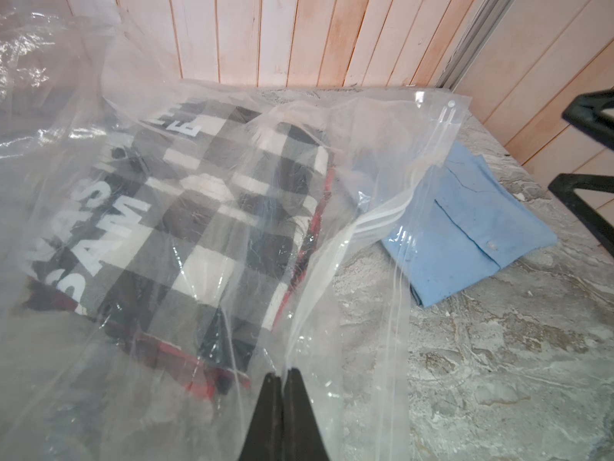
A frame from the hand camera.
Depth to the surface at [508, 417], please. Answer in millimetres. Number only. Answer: 279
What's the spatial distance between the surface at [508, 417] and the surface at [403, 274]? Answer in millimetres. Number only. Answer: 160
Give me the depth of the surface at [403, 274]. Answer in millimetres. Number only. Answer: 336
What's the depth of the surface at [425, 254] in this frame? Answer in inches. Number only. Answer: 14.0
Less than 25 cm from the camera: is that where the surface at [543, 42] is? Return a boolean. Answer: false
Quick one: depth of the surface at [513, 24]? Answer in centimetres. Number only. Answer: 54.5
